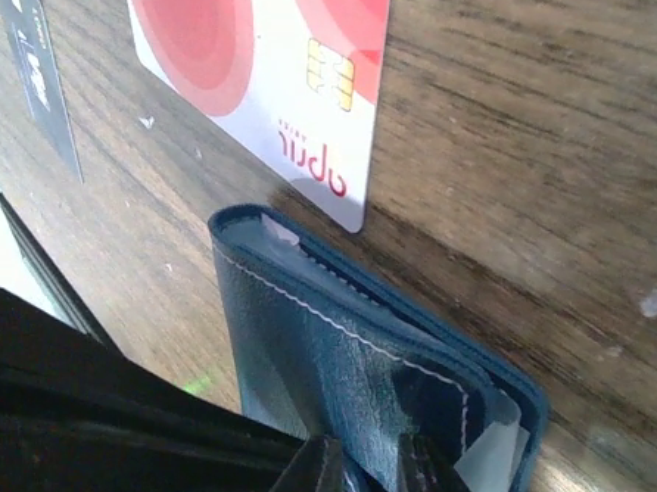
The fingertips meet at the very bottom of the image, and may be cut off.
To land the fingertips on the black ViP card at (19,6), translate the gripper 12.9 cm to the left, 6.8 cm up and 15.5 cm forward.
